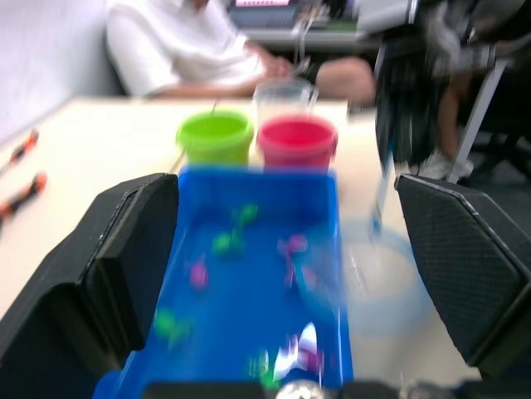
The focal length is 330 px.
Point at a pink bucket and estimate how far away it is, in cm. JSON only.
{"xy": [297, 140], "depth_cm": 49.4}
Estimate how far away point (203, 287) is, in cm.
34.2
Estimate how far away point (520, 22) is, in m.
0.246
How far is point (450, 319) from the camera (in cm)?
7.4
